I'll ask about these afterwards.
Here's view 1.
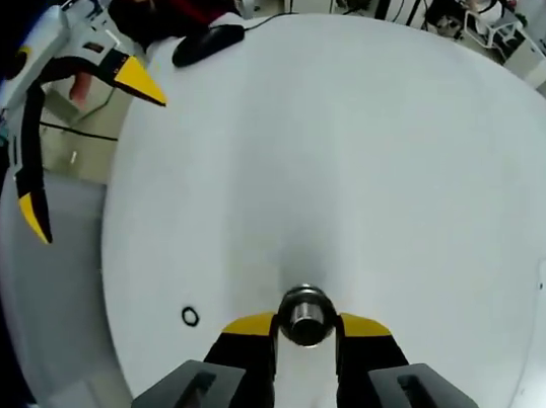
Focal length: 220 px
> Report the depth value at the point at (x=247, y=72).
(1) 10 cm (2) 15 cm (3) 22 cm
3
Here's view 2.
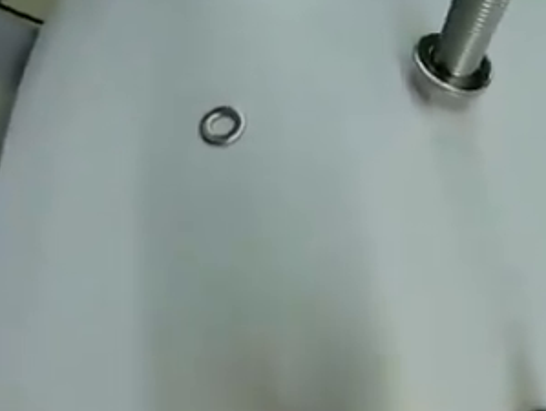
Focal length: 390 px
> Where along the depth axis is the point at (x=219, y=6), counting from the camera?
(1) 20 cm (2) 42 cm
1
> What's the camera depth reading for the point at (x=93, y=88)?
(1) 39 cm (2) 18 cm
2
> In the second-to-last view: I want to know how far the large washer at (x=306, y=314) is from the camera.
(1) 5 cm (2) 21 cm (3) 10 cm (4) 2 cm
3
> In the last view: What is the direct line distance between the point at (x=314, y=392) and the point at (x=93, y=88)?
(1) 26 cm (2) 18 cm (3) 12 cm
2
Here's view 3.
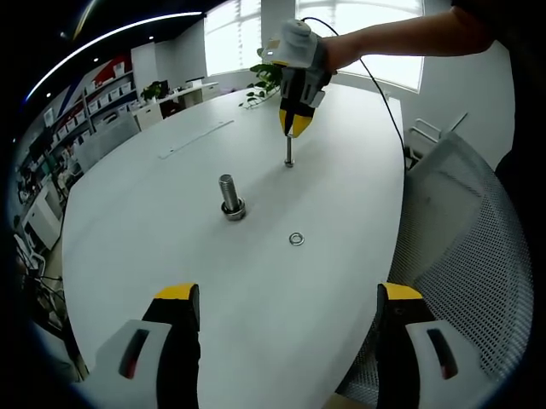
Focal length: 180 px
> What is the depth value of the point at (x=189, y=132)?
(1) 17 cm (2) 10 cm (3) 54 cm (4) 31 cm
3
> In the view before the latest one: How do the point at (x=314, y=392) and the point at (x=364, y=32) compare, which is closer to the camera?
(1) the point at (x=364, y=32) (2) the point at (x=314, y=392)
2
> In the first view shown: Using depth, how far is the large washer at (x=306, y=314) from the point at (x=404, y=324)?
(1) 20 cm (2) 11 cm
2
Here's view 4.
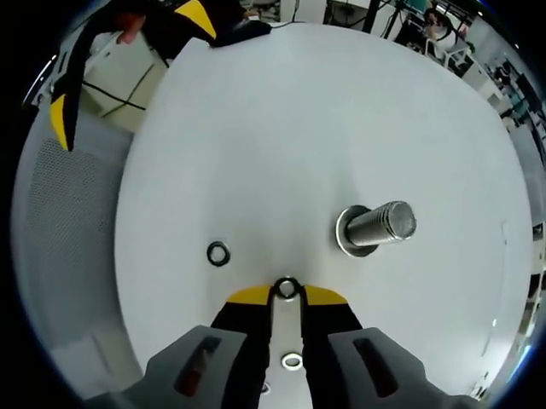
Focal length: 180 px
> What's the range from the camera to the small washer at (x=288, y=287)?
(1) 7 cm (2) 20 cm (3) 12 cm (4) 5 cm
3
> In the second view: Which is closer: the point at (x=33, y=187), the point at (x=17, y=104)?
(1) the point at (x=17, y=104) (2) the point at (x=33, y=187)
2
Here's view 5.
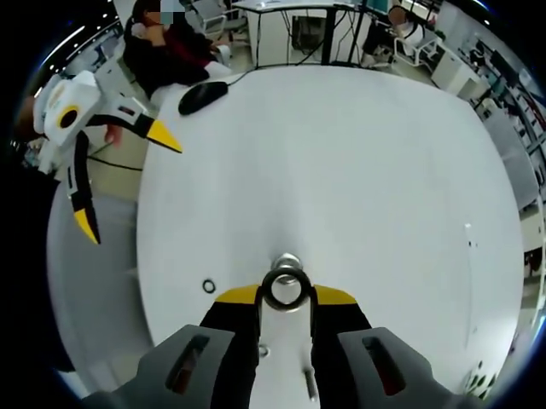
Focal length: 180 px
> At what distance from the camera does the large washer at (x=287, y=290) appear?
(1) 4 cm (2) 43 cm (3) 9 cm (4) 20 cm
4
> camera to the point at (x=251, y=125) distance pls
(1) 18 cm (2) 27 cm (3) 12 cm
2
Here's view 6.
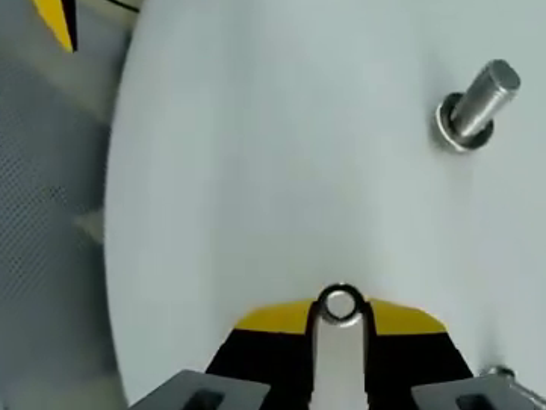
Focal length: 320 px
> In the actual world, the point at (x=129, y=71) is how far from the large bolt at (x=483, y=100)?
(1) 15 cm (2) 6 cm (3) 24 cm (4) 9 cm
3
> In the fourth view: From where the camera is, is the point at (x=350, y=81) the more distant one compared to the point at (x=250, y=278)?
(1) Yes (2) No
1
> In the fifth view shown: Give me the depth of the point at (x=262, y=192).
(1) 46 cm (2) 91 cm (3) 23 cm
3
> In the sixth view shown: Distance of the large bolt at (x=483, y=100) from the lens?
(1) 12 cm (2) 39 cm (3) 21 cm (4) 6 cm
1
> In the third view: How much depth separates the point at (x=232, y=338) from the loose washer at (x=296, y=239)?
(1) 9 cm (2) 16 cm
1
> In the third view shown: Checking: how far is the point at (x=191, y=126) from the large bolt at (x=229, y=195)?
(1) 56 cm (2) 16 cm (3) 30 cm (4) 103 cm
1
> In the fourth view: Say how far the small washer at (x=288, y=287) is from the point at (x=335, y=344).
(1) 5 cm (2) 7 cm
2
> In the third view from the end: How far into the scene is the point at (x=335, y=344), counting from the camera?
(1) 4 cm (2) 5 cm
2
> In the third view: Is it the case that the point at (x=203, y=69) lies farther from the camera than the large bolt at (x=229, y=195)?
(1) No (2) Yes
2
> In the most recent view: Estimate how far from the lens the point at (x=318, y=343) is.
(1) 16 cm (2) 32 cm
1
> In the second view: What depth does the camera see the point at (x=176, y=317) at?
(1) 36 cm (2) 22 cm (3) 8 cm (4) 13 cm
4
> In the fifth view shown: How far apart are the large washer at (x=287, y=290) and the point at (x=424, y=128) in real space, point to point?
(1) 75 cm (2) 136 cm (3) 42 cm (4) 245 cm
3
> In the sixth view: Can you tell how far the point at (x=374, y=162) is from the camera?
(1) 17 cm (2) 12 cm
1
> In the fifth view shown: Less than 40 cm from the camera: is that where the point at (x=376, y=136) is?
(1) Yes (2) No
1
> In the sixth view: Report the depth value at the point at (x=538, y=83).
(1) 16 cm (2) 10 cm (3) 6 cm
1
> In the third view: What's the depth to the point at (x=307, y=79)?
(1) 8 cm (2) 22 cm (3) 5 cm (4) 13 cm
2
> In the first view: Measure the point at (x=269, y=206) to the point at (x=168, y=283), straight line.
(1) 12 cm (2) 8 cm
1
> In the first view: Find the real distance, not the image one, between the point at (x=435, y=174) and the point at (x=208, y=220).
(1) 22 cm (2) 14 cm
1
